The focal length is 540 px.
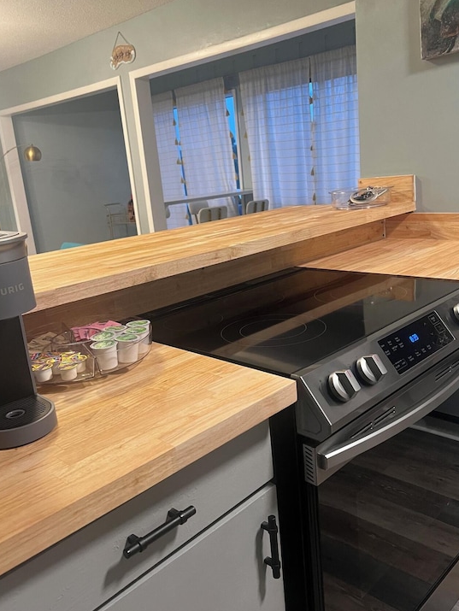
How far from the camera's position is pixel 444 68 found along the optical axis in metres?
2.07

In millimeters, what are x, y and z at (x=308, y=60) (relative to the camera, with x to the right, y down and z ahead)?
(789, -2438, 5407)

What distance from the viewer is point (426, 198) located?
2.26 meters

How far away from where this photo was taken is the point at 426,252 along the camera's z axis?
6.64 ft

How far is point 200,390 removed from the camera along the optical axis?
1.00m

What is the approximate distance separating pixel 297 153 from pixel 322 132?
1.21ft

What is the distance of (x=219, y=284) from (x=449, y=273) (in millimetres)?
709

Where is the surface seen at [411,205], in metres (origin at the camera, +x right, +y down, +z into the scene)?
(0.75, -0.41, 2.26)

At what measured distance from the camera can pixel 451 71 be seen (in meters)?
2.06

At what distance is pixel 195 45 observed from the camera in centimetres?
356

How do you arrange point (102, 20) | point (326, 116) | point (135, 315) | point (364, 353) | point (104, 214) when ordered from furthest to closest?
point (104, 214) > point (326, 116) > point (102, 20) > point (135, 315) > point (364, 353)

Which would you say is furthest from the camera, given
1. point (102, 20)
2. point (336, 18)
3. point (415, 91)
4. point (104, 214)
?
point (104, 214)

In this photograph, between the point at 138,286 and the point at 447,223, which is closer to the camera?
the point at 138,286

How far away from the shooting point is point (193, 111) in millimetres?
6600

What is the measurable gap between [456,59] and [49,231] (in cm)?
488

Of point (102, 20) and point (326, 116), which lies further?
point (326, 116)

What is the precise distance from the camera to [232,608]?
0.98 metres

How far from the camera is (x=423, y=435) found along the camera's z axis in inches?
51.6

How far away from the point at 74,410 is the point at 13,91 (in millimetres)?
5106

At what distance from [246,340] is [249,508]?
40 cm

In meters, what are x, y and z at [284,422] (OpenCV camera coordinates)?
(0.10, 0.22, 1.03)

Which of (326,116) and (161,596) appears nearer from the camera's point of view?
(161,596)

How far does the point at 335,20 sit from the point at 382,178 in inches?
41.1
